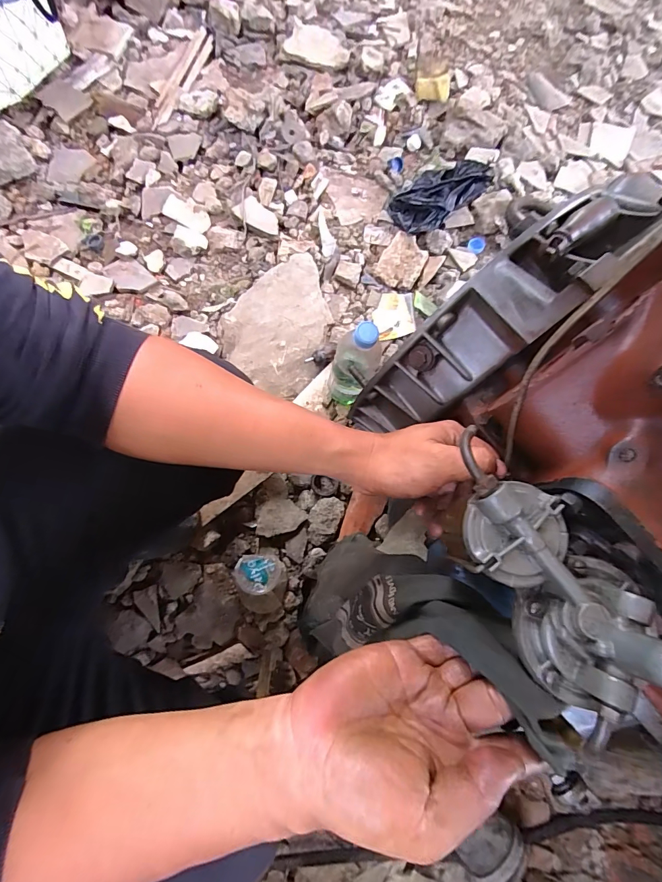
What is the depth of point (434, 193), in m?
0.742
